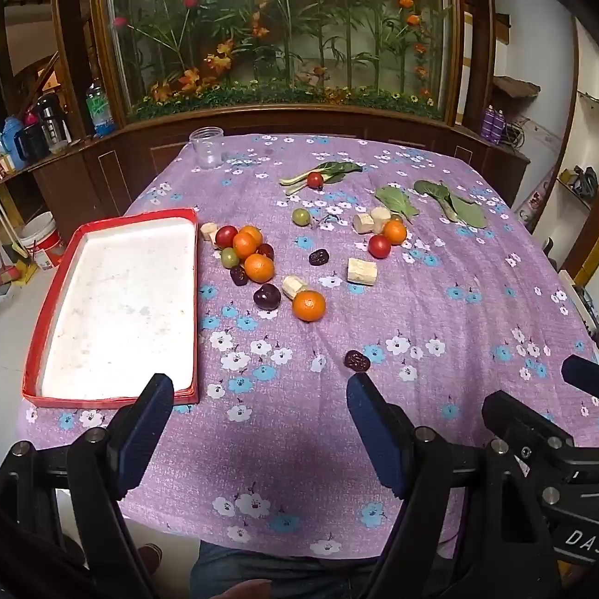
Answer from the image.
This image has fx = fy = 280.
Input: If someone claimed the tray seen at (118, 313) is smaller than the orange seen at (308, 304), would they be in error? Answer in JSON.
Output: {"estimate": "yes"}
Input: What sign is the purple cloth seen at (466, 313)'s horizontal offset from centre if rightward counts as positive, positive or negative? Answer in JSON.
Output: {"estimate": "positive"}
